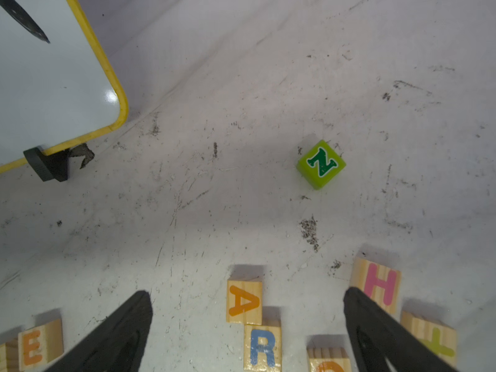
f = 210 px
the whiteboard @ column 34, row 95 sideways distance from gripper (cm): 19 to the left
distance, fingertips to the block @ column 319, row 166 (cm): 12
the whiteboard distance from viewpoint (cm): 18
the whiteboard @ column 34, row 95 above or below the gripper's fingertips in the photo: above
